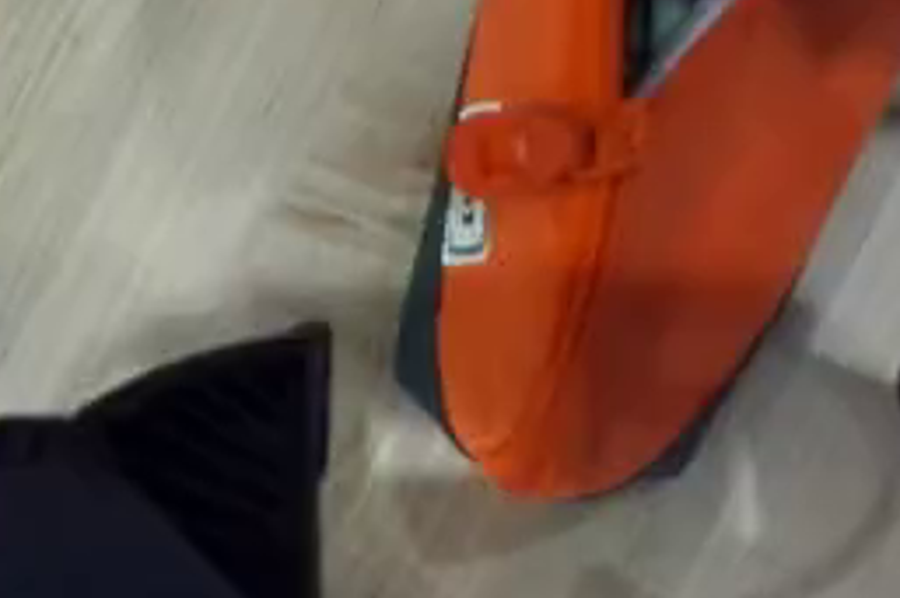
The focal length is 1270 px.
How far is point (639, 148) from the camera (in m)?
0.24
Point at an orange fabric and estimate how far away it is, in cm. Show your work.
Pixel: (660, 194)
Endpoints: (467, 63), (830, 203)
Size in the image = sqrt((830 - 467)^2 + (203 - 63)^2) = 389 px
Physical size: about 8.5 cm
Depth = focal length * physical size / size in the image = 1270 * 8.5 / 389 = 27.8 cm
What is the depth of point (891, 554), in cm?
31.6
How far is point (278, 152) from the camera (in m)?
0.34
